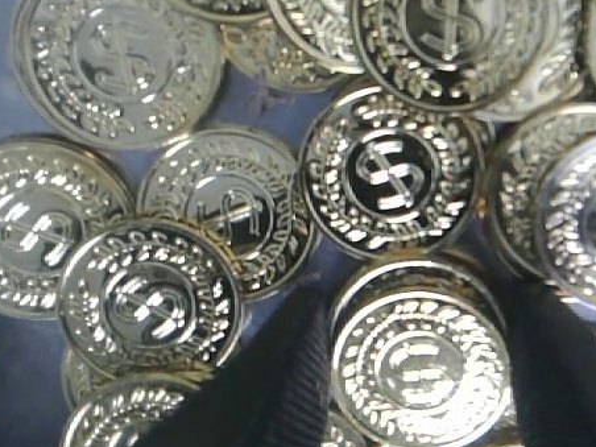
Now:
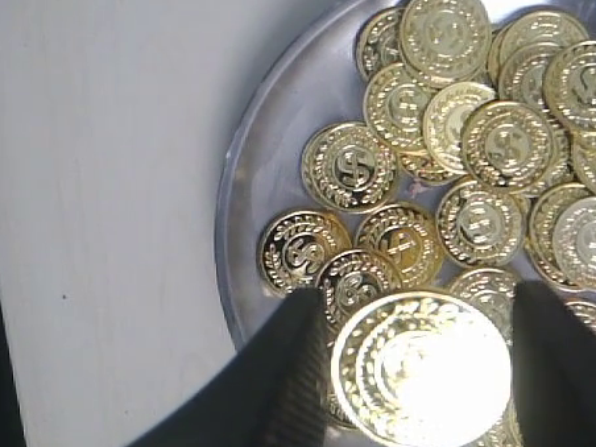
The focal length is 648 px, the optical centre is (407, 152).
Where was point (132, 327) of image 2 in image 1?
out of view
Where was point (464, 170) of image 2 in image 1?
[358, 66]
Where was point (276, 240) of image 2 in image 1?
out of view
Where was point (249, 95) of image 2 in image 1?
out of view
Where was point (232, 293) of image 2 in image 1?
out of view
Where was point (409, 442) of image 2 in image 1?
out of view
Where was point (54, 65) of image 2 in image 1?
out of view
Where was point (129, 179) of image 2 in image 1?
out of view
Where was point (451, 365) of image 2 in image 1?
out of view
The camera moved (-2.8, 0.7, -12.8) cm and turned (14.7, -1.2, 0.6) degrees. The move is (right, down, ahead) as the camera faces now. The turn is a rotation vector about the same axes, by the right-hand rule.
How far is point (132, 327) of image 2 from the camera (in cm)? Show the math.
Same point in image 1: out of view, so can't triangulate
Depth by eye ≈ 25.0 cm
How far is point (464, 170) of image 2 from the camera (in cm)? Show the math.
Same point in image 1: (358, 66)
Lens distortion: small
Corrected for the turn = (358, 66) rotated by (-14.7, 1.2, -0.6) degrees = (372, 234)
Parallax in x = 372 - 464 = -92 px
Pixels from centre = 372 - 407 = -35 px
Depth = (focal length · move right - pixels from centre · move ahead) / parallax = (648 · (-2.8) - (-35) · (-12.8)) / (-92) = (-1814.4 - 448) / (-92) = -2262.4 / (-92) = 24.6 cm
